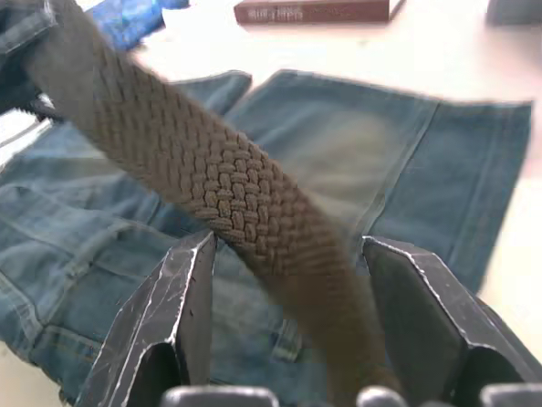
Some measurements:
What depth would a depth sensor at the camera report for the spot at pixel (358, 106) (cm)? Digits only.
35.8
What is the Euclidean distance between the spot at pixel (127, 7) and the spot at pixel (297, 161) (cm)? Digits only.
62.9
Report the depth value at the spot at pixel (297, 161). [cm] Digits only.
32.5
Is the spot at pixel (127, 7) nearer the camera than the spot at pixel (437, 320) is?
no
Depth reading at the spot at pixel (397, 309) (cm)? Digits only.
8.2
